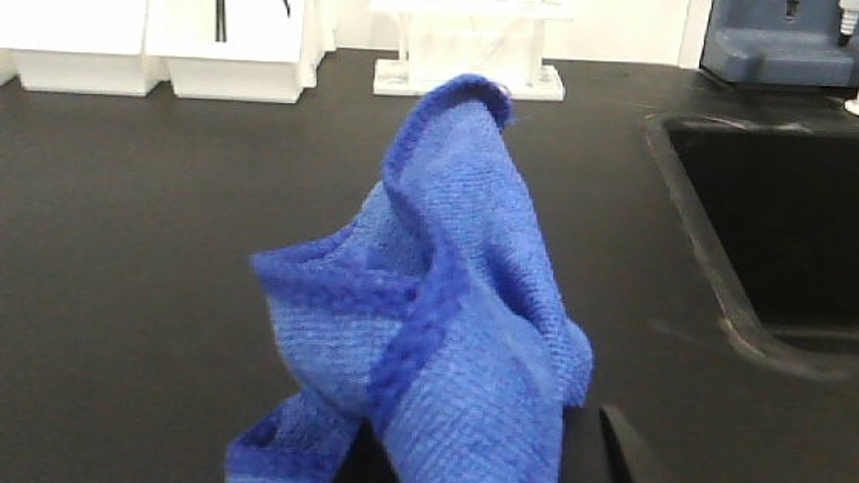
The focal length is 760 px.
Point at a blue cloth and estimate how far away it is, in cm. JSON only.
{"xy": [421, 323], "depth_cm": 10.2}
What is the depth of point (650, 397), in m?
0.471
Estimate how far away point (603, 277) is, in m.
0.577
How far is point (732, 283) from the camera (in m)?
0.576
